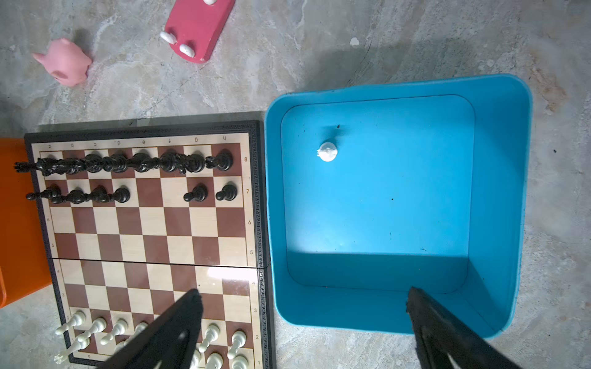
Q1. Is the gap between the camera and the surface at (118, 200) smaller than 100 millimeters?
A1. Nope

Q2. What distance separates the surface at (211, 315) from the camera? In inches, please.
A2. 9.5 inches

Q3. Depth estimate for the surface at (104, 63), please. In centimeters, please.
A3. 23.7 centimeters

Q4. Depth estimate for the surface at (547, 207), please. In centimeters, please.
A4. 19.5 centimeters

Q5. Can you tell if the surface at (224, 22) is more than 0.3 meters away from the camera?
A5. Nope

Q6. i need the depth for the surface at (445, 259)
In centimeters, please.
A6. 20.9 centimeters

